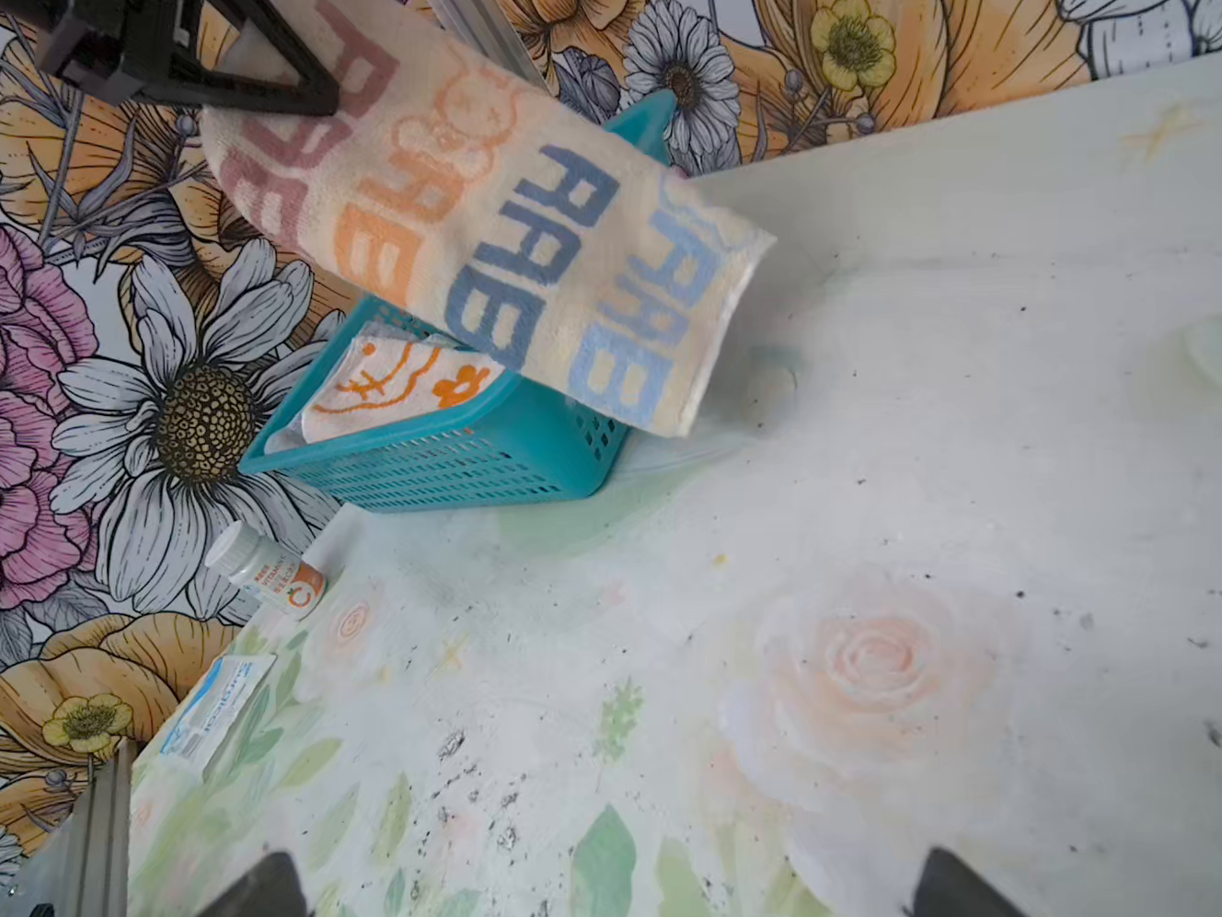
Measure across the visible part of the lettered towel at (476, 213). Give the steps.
Real size ≈ 12.4 cm
Edge pixels: (418, 316), (545, 93)
Size in pixels = √((545 - 418)² + (316 - 93)²) = 257 px
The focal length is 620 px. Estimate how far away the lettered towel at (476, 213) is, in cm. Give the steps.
Depth = focal length · real size / size in pixels = 620 · 12.4 / 257 = 29.9 cm
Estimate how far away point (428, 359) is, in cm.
51.4
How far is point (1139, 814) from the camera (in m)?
0.160
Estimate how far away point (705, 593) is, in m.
0.285
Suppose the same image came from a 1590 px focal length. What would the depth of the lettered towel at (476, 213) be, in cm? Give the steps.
Depth = focal length · real size / size in pixels = 1590 · 12.4 / 257 = 76.7 cm
